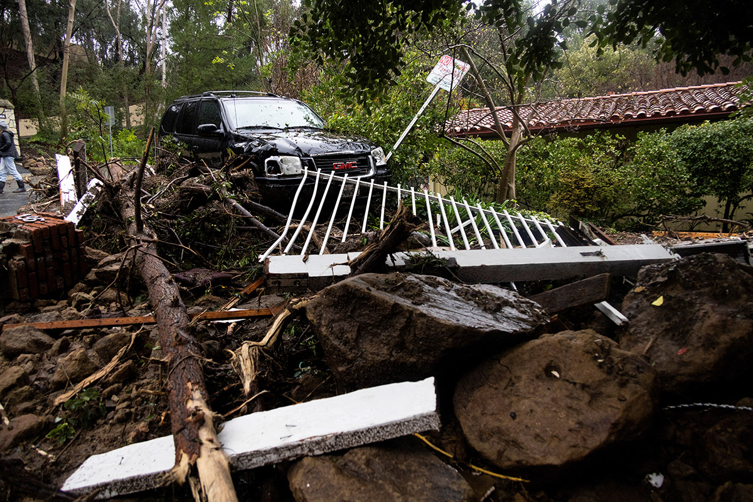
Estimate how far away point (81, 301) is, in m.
4.375
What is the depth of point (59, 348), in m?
3.447
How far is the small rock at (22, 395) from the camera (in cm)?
295.5
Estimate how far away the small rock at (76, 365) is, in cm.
311.7
